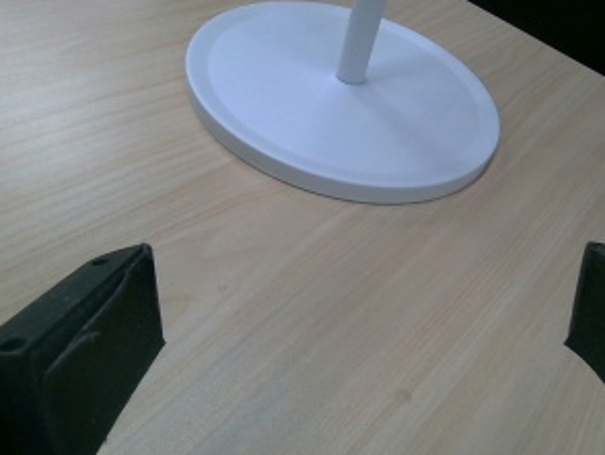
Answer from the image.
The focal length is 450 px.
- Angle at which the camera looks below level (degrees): 48°
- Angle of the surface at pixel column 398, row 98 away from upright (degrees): 90°
